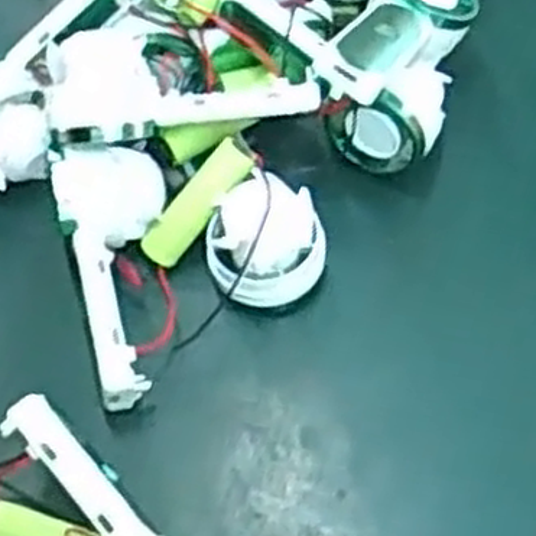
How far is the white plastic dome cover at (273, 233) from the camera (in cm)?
36.9
